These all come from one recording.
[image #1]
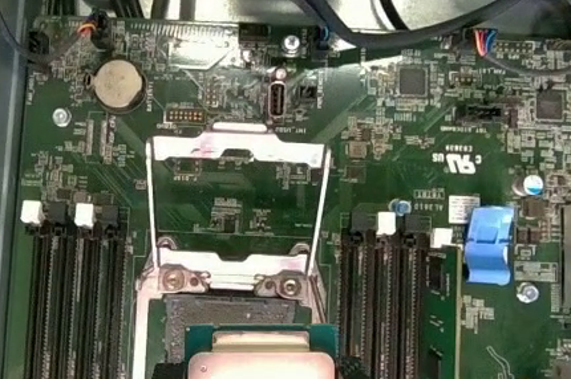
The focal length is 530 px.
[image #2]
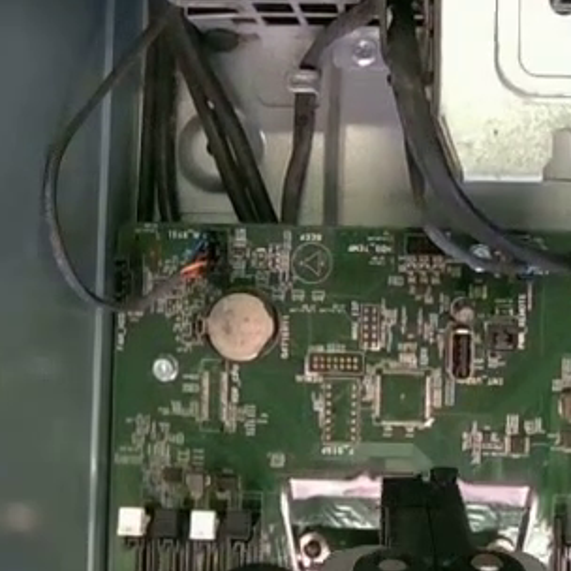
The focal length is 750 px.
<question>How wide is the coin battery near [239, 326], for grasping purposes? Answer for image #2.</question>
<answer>Approximately 0.020 metres</answer>
